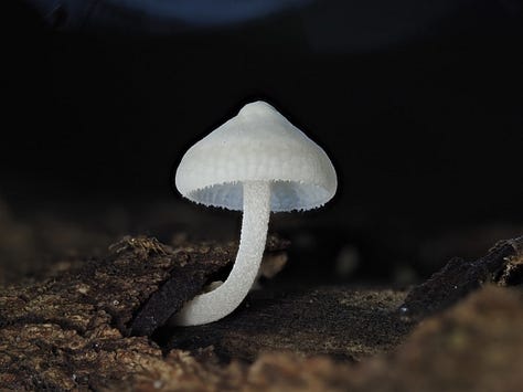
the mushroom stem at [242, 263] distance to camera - 7.6 cm.
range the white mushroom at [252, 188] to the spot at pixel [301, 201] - 0.8 cm.
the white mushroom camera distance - 7.4 cm.
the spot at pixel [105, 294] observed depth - 7.5 cm.
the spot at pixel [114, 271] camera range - 7.8 cm.
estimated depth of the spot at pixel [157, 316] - 7.2 cm.
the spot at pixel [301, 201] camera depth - 8.1 cm.
